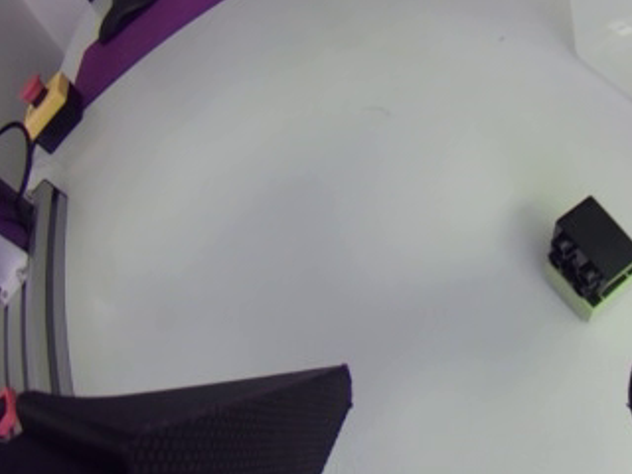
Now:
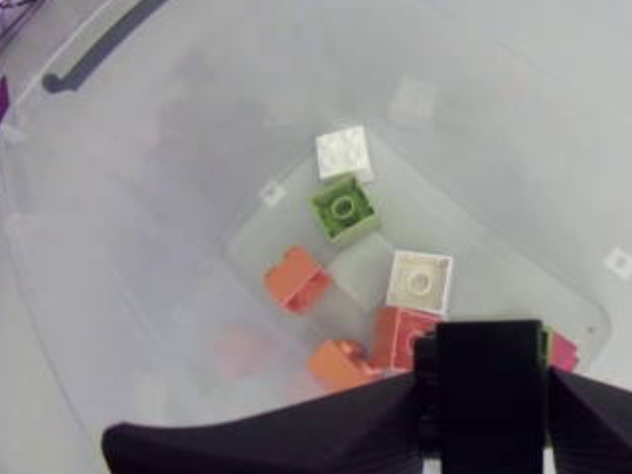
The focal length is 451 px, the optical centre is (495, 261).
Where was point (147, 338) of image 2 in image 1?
[461, 95]
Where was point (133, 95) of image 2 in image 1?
out of view
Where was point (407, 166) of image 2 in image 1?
out of view
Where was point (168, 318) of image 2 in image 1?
[497, 84]
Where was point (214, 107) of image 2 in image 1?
out of view
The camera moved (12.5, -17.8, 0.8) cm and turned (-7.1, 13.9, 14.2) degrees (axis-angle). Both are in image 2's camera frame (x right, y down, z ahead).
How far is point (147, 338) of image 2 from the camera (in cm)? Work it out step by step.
Match in image 1: (461, 95)
Lens distortion: too large to triangulate
Depth by eye ≈ 24.0 cm
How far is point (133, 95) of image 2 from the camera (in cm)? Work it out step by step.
Match in image 1: out of view, so can't triangulate
Depth by eye ≈ 29.6 cm
